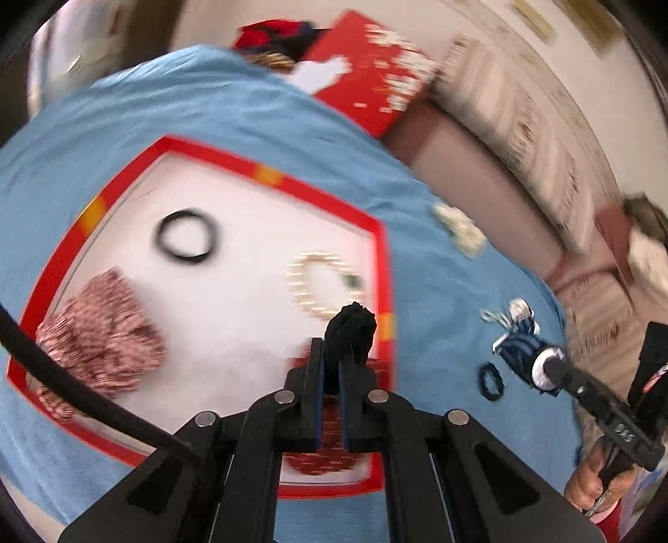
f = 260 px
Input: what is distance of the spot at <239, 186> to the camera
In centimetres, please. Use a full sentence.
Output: From the lens, the spot at <239, 186> is about 23.6 cm away.
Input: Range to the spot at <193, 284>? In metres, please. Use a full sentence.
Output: From the lens, the spot at <193, 284> is about 0.166 m away.
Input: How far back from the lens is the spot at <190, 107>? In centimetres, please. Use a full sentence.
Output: The spot at <190, 107> sits 27.5 cm from the camera.
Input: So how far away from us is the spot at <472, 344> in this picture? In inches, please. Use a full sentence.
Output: Relative to the camera, the spot at <472, 344> sits at a depth of 12.2 in.
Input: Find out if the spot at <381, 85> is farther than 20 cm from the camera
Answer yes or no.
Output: Yes.
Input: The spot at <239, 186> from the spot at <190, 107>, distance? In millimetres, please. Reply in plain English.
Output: Straight-line distance, the spot at <239, 186> to the spot at <190, 107>: 202 mm.
